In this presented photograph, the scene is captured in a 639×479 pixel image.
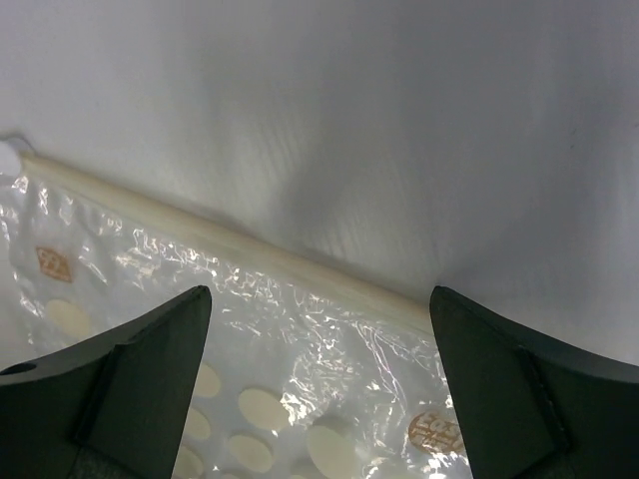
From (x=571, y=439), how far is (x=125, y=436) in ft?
0.295

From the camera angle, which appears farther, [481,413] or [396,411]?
[396,411]

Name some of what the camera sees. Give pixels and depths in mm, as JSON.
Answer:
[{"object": "pale zipper", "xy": [230, 239], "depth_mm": 164}]

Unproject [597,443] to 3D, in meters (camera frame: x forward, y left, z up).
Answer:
(0.061, -0.044, -0.032)

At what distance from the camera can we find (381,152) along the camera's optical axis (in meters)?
0.130

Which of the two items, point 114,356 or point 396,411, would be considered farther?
point 396,411

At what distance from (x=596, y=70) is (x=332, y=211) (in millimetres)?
88

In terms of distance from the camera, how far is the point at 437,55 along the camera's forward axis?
113 millimetres

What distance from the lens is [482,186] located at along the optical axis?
0.126 m

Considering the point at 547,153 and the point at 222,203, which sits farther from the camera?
the point at 222,203

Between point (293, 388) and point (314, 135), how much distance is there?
0.417 ft

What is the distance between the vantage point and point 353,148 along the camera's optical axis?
5.21 inches

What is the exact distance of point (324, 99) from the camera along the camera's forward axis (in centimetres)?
12.8

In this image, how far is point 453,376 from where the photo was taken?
125 millimetres

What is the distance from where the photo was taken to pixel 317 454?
8.47 inches

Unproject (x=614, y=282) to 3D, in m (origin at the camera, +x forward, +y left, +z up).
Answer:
(0.129, -0.097, -0.013)

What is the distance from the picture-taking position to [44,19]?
14.2 cm

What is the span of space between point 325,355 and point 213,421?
0.323 feet
